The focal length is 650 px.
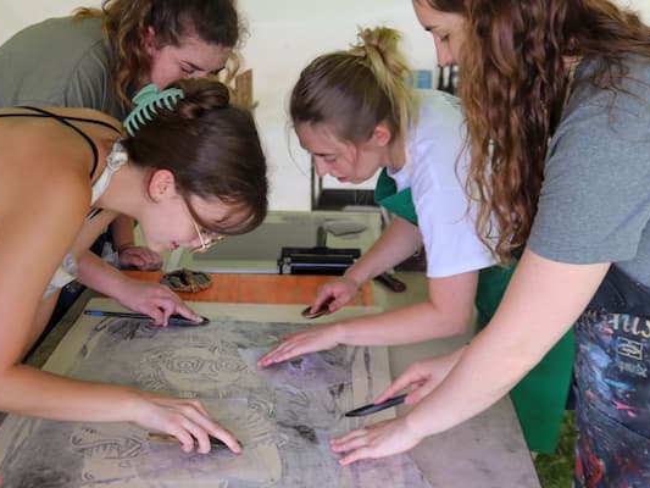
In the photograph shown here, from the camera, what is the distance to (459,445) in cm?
103

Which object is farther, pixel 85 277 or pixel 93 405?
pixel 85 277

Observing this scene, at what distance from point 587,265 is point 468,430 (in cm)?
42

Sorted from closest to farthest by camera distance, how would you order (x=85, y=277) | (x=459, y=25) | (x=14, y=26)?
(x=459, y=25), (x=85, y=277), (x=14, y=26)

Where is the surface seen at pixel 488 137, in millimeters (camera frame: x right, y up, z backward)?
(225, 147, -908)

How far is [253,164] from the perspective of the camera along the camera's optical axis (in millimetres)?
1127

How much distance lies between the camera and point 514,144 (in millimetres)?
881

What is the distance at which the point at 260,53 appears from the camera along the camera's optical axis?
11.6ft

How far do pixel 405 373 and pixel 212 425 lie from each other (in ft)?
1.13

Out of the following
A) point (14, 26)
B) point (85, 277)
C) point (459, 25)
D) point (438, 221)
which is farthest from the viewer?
point (14, 26)

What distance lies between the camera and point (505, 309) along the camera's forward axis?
825 mm

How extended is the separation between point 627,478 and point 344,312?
634mm

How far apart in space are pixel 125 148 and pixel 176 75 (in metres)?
0.51

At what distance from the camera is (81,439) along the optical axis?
1011 mm

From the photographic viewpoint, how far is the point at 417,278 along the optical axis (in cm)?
164

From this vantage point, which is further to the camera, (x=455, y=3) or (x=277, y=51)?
(x=277, y=51)

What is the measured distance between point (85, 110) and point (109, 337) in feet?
1.48

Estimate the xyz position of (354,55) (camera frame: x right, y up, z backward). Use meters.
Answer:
(0.06, 0.37, -1.30)

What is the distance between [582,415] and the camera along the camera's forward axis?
1157mm

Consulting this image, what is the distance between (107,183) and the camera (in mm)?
1149

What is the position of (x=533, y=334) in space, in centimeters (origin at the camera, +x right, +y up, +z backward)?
(26, -11, -82)

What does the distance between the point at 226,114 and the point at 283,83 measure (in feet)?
8.43
